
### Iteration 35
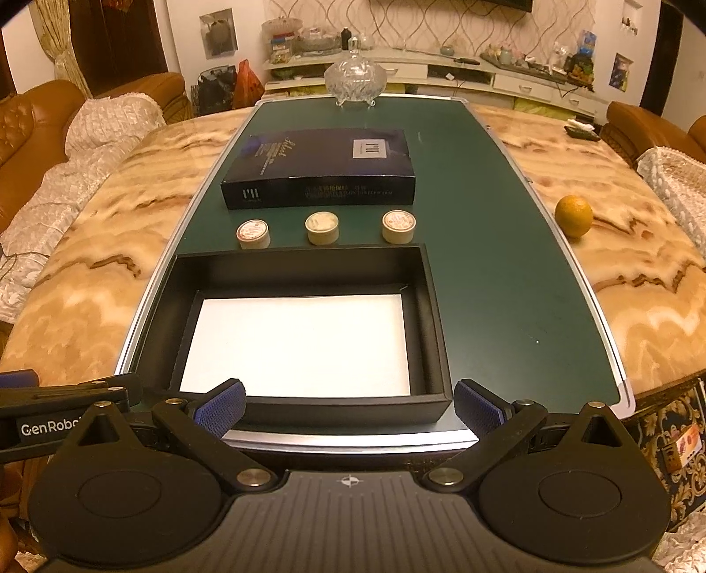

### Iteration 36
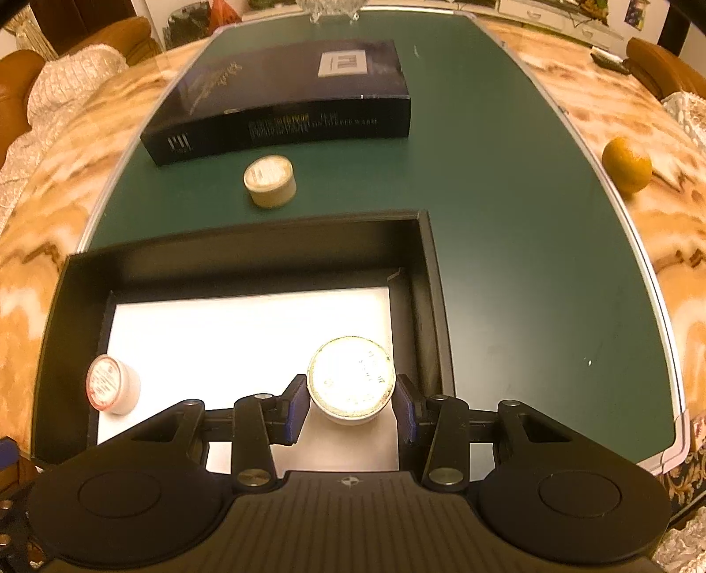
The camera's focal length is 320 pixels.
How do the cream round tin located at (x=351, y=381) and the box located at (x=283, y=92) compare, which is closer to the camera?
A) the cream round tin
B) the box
A
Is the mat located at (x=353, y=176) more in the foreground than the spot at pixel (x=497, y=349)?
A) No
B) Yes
A
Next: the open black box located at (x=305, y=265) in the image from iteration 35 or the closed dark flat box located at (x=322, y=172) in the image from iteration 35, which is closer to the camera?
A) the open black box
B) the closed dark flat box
A
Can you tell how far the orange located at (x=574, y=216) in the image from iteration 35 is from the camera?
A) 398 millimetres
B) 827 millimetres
A
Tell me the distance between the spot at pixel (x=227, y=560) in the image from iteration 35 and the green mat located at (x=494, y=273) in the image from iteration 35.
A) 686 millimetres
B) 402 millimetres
B
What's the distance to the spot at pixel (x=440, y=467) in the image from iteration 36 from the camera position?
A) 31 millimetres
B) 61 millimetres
B
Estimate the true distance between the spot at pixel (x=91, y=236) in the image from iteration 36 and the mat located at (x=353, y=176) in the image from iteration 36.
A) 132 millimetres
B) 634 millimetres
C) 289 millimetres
C
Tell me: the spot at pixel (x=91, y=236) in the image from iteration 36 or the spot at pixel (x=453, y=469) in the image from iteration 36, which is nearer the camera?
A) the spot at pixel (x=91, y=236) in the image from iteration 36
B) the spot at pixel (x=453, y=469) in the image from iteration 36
B
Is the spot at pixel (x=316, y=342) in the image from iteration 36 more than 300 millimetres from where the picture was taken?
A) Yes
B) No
B
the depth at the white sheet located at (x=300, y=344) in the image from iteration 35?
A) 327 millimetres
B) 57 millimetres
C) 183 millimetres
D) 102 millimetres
A
